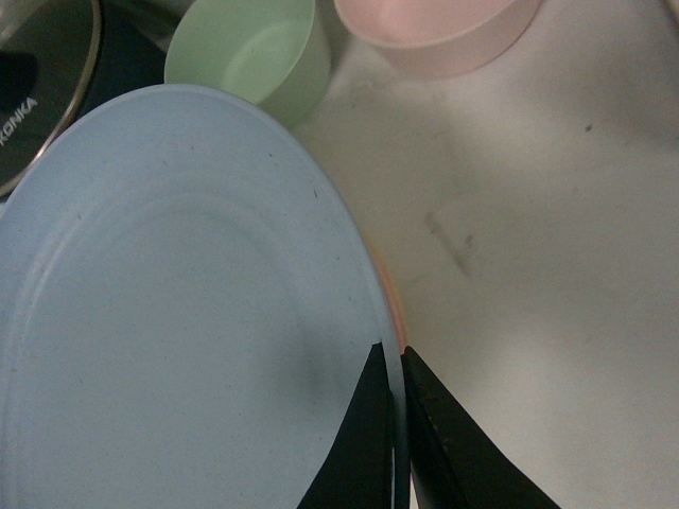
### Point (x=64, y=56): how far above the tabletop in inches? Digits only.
3.5

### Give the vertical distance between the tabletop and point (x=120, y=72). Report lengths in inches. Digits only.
2.6

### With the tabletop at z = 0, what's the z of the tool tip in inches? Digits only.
4.6

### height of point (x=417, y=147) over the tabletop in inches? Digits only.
0.0

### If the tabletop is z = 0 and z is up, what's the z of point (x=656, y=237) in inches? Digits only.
0.0

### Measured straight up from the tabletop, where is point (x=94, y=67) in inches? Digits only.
3.2

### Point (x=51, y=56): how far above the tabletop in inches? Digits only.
3.5

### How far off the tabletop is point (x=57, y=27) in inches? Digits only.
3.5

